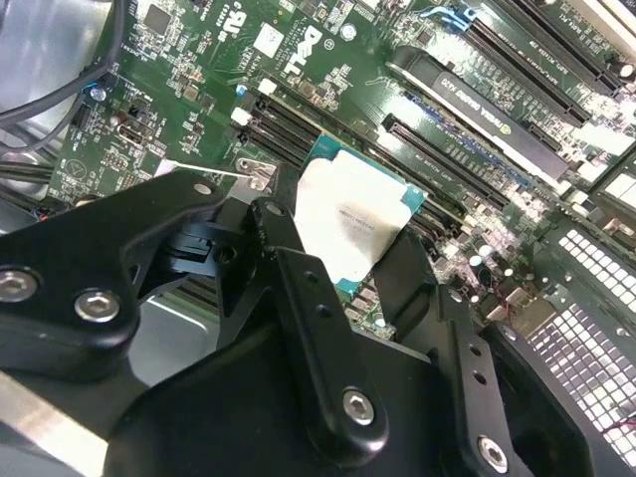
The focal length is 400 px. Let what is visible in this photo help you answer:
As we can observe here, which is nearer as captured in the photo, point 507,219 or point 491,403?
point 491,403

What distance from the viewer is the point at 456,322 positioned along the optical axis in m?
0.10

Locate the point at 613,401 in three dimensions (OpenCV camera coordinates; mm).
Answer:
(149, 82, 197)

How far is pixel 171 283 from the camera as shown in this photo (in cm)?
10.0

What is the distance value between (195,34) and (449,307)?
0.19m

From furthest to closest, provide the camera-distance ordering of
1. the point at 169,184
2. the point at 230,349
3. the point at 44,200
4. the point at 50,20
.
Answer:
the point at 44,200, the point at 50,20, the point at 169,184, the point at 230,349

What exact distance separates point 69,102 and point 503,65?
0.25 m

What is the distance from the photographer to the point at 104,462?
0.05 m

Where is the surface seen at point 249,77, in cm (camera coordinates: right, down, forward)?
(-3.7, -8.8, 21.4)

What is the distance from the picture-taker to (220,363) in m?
0.07

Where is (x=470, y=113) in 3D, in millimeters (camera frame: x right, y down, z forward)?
(60, -50, 155)

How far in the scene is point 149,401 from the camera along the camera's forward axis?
5.7 centimetres

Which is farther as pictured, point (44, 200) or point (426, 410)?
point (44, 200)

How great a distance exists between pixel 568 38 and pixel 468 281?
155 millimetres

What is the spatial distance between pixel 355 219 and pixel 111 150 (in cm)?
16.9

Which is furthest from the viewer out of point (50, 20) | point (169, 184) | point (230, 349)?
point (50, 20)

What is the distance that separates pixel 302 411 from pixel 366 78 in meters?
0.19

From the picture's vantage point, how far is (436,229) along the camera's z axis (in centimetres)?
25.3

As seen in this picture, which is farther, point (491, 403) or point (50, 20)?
point (50, 20)

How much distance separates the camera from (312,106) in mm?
219

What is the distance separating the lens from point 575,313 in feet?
0.78

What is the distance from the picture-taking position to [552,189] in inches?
7.29

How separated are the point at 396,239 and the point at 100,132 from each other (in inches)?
7.34
